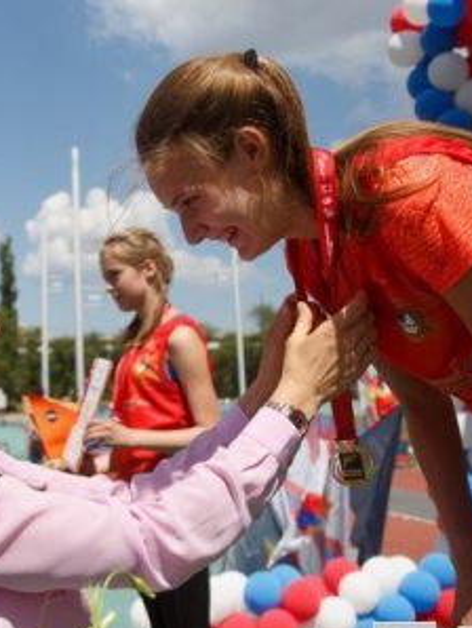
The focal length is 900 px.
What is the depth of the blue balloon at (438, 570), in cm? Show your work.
Endpoints: (441, 552), (441, 588)
True span ≈ 18.8 cm
Apparent span = 588 − 552 = 36 px
Depth = focal length × true span ÷ apparent span = 900 × 18.8 ÷ 36 = 470.0 cm
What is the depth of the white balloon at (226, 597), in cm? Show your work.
Endpoints: (217, 574), (217, 624)
True span ≈ 24.9 cm
Apparent span = 624 − 574 = 50 px
Depth = focal length × true span ÷ apparent span = 900 × 24.9 ÷ 50 = 448.2 cm
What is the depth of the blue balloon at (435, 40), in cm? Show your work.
Endpoints: (419, 39), (455, 39)
True span ≈ 20.6 cm
Apparent span = 455 − 419 = 36 px
Depth = focal length × true span ÷ apparent span = 900 × 20.6 ÷ 36 = 515.0 cm
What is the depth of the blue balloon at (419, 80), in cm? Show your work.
Endpoints: (428, 58), (412, 98)
True span ≈ 25.5 cm
Apparent span = √((428 − 412)² + (98 − 58)²) = 43 px
Depth = focal length × true span ÷ apparent span = 900 × 25.5 ÷ 43 = 533.7 cm
